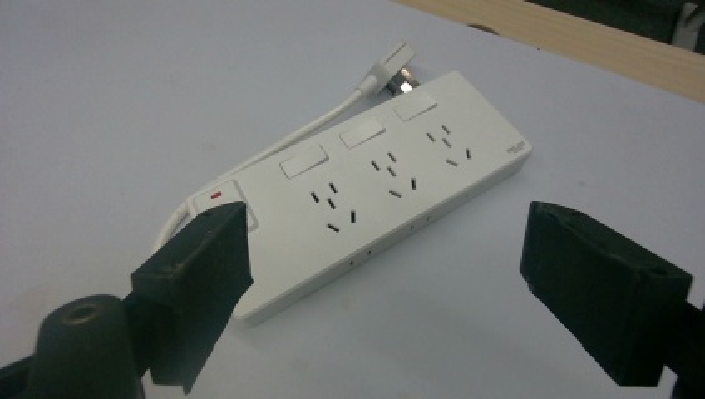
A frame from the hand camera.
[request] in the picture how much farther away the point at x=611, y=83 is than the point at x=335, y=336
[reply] 0.084 meters
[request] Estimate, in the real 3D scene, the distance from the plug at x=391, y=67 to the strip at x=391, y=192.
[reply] 0.099 meters
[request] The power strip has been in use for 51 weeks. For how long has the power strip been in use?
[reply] 51 weeks
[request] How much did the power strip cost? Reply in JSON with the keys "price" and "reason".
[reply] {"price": null, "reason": "The photo doesn't show what it cost, so I can't tell."}
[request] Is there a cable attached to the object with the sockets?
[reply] Yes, there is.
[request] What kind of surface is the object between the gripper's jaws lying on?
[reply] A plain, pale, flat surface
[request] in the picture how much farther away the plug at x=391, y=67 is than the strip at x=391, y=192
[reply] 0.038 meters
